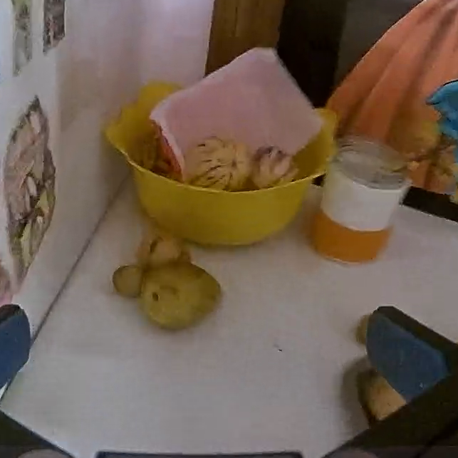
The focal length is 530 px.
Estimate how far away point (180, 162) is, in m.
0.439
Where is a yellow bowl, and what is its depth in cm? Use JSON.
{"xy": [214, 215], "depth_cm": 45.4}
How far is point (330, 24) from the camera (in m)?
0.754
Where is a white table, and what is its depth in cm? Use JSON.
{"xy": [265, 372], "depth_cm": 38.1}
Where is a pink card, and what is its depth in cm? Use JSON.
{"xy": [239, 109], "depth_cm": 48.3}
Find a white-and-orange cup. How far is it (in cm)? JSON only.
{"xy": [357, 207], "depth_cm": 47.2}
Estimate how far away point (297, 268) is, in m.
0.495
